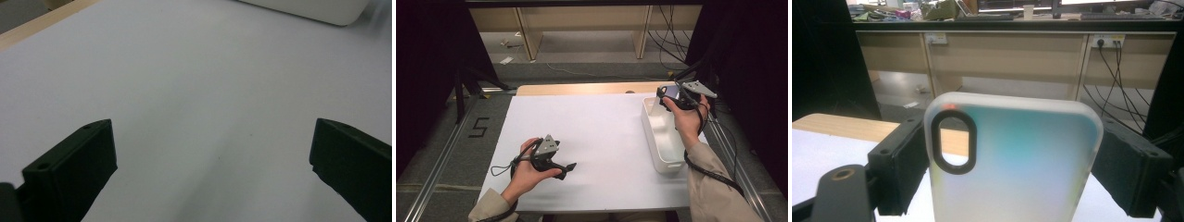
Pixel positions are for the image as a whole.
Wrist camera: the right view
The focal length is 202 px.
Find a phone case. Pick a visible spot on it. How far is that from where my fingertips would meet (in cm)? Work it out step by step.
Where the fingertips would meet: at (1003, 122), depth: about 11.2 cm
Phone case: at (1014, 162), depth: about 8.2 cm
Ahead = object depth - fingertip depth = 8.2 - 11.2 = -3.0 cm
Right of the fingertips: about 0.2 cm
Down from the fingertips: about 1.4 cm
Distance = sqrt(ahead^2 + right^2 + down^2) = sqrt((-3.0)^2 + 0.2^2 + 1.4^2) = 3.3 cm
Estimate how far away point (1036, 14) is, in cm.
153.2
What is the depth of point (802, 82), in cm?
116.6
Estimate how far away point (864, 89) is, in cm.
131.2
